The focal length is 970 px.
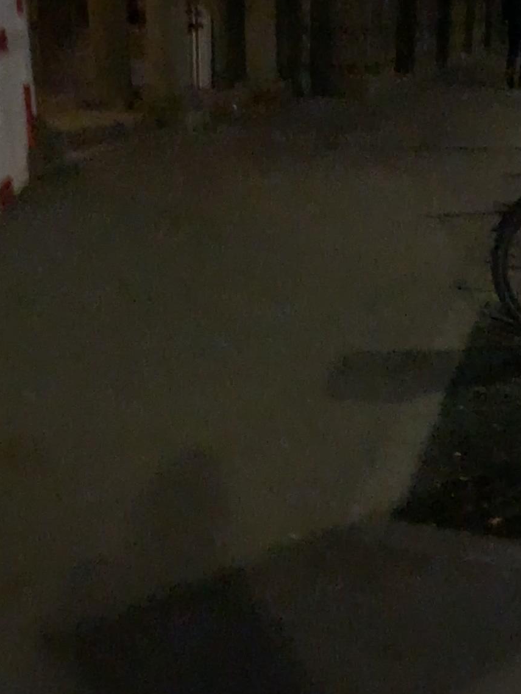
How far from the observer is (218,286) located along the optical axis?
15.7ft

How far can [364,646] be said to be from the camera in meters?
2.26

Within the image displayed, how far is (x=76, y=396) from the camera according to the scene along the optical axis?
3574 millimetres

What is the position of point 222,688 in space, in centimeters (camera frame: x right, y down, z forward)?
(-8, 72, 214)

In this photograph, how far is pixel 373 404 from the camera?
355 centimetres

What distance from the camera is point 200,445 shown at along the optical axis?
3.21m

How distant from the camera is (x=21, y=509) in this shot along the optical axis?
112 inches

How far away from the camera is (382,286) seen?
479 cm

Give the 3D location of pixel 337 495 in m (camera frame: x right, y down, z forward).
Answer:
(0.23, 0.44, 2.95)

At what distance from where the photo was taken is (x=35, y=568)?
257 cm

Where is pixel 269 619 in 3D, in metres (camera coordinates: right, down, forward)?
(0.02, 0.64, 2.36)

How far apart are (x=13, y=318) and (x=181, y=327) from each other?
76 centimetres

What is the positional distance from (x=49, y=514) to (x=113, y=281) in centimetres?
216

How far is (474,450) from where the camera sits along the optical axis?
323cm
